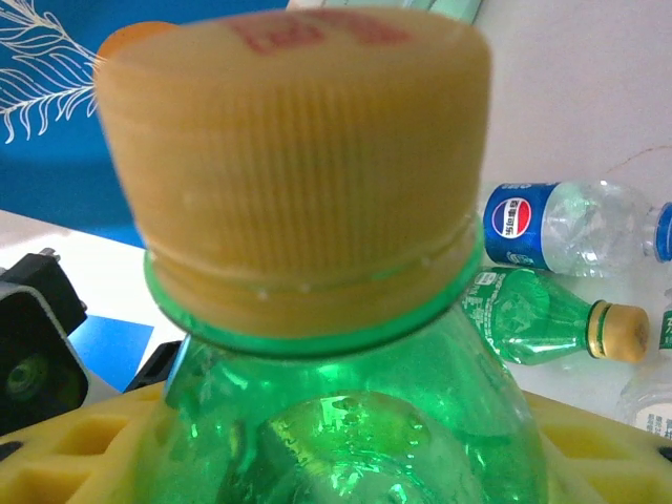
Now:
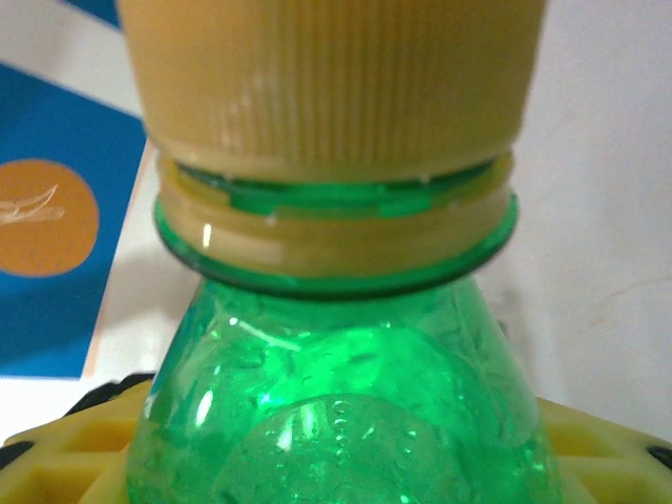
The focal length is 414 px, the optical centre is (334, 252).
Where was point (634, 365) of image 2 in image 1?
out of view
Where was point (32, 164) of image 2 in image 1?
[165, 27]
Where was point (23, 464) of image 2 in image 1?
on the gripper
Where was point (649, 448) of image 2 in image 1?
on the gripper
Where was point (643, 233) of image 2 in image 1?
out of view
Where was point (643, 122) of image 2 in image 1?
out of view
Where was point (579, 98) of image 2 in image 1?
out of view
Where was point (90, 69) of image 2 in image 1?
out of view
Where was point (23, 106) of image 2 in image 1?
out of view
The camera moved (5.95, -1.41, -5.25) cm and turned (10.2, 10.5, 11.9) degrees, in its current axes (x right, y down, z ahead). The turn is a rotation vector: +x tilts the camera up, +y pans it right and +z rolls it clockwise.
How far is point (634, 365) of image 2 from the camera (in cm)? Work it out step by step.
Match in image 1: out of view, so can't triangulate
Depth ≈ 21.7 cm
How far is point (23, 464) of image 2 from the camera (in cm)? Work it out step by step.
Match in image 1: it moves with the camera, so can't triangulate
Depth ≈ 5.8 cm
